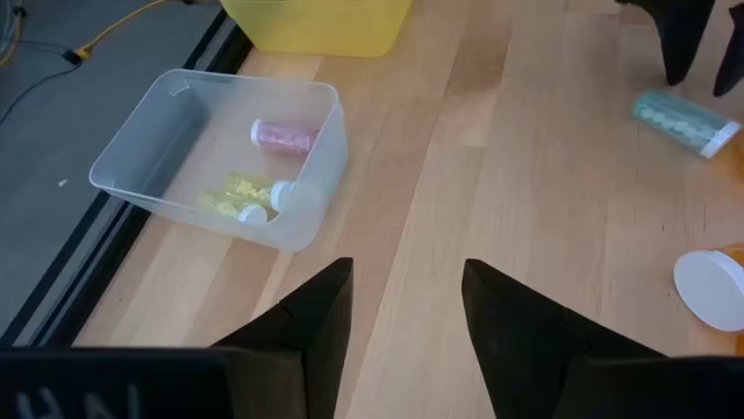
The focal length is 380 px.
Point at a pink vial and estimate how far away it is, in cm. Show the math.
Position in the image: (285, 137)
Endpoints: (281, 153), (285, 125)
Apparent size = sqrt((285 - 281)**2 + (153 - 125)**2) = 28 px
Physical size ~ 2.5 cm
Depth = focal length * physical size / apparent size = 380 * 2.5 / 28 = 33.9 cm
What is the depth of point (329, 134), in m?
0.289
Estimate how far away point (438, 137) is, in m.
0.332
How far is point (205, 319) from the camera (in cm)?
29.5
